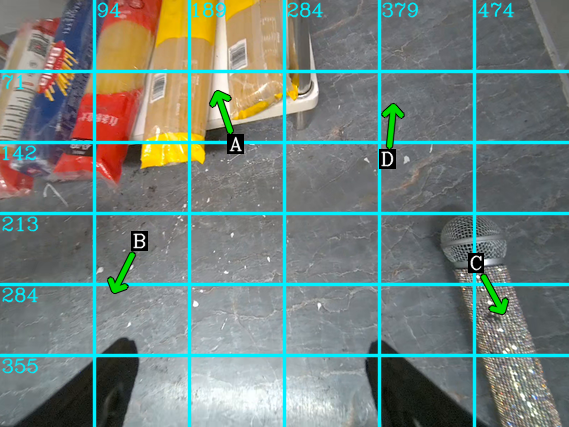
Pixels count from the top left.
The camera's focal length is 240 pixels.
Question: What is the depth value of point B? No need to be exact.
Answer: The depth at point B is 12 in.

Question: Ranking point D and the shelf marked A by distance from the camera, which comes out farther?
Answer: Of the pair point D and the shelf marked A, the one farther out is point D.

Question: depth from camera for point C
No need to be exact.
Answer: The distance from the camera to point C is 10 in.

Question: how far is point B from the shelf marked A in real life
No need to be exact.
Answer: Measured in 3D, the distance from the shelf marked A to point B is 12 in.

